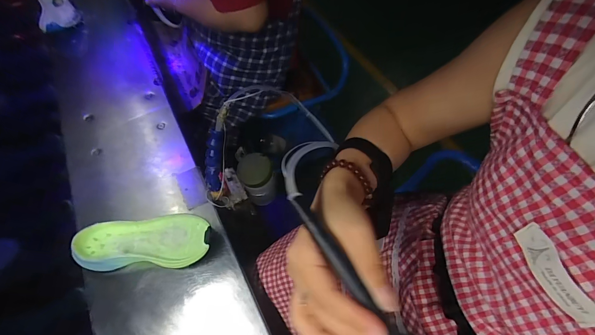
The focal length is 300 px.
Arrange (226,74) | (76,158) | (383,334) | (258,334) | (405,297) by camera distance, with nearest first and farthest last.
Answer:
(383,334)
(405,297)
(258,334)
(76,158)
(226,74)

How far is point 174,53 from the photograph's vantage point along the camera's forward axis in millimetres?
1049

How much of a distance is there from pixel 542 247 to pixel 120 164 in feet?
2.262

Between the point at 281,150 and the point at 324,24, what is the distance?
1.757ft

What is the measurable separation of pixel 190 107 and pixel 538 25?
0.860 m

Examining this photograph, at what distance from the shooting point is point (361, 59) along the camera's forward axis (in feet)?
3.734

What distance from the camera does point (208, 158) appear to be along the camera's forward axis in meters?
0.504

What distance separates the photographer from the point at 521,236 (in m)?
0.219

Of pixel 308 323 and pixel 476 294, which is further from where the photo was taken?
pixel 476 294

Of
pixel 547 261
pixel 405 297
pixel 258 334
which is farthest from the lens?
pixel 258 334

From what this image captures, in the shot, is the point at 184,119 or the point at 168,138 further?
the point at 184,119

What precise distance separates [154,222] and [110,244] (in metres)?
0.076

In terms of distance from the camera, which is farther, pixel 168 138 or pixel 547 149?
pixel 168 138

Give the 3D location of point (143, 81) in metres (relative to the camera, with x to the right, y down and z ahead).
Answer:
(-0.400, -0.222, 0.769)

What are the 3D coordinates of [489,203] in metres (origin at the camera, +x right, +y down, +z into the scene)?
(0.162, 0.031, 0.250)

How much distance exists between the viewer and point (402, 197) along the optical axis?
497 millimetres

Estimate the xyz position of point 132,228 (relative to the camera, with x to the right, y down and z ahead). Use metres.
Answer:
(-0.289, 0.106, 0.518)

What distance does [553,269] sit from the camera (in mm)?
196

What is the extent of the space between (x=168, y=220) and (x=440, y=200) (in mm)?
452

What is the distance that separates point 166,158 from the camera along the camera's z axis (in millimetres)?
629

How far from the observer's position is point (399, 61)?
1.197 metres

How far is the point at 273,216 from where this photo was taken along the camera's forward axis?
73.6cm

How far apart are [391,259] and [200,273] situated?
12.21 inches
